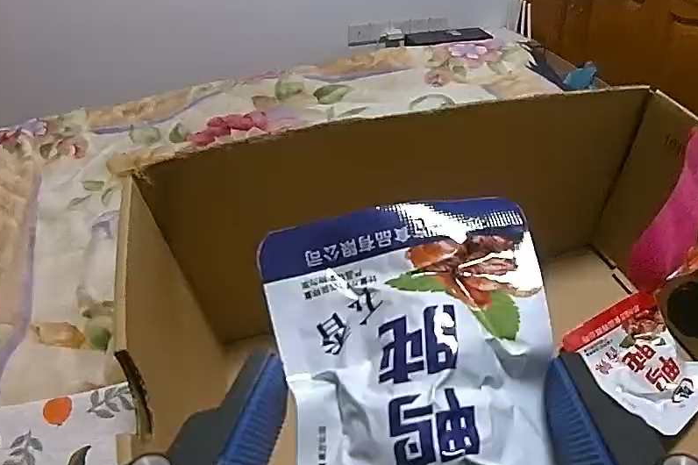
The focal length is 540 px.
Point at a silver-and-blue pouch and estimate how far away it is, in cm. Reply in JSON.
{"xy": [423, 387], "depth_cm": 10.5}
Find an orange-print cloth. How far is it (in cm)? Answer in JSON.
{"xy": [10, 448], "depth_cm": 22.0}
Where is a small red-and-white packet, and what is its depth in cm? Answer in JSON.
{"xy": [642, 369], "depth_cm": 27.6}
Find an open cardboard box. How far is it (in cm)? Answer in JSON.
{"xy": [388, 159], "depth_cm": 27.0}
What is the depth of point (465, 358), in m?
0.11
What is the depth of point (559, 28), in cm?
198.3
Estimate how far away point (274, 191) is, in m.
0.26
